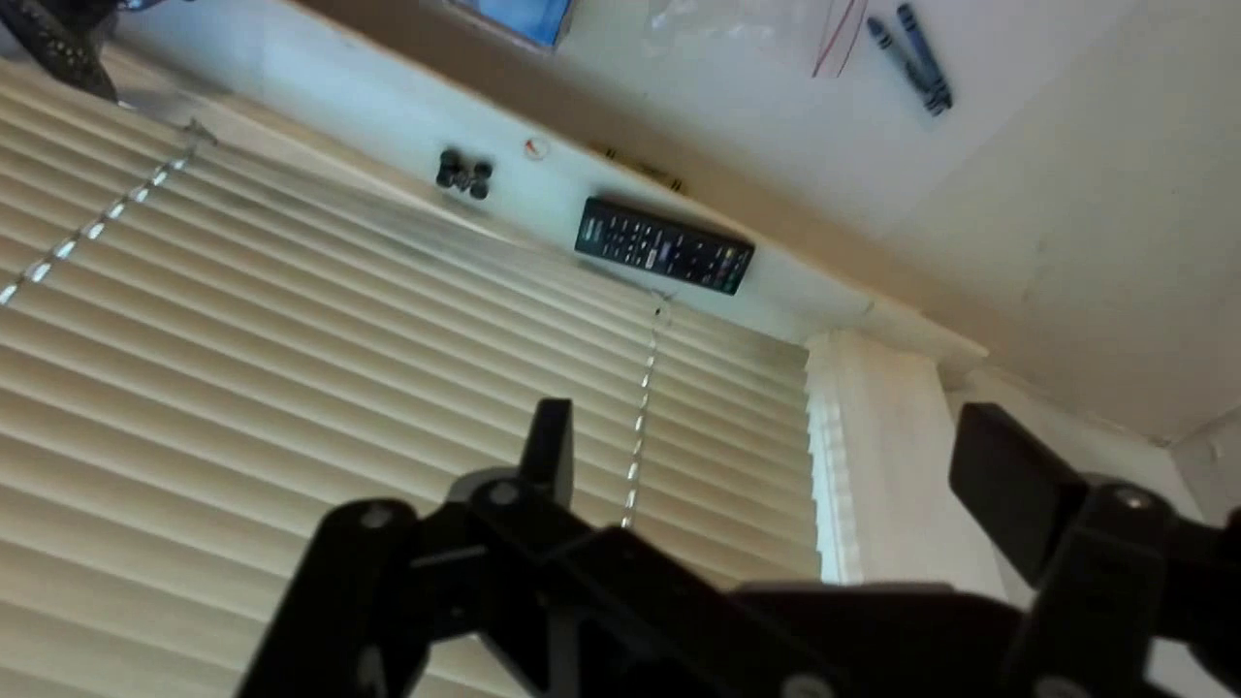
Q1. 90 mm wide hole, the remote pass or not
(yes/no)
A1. yes

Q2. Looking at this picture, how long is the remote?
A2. approximately 130 mm

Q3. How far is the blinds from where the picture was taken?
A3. approximately 399 mm

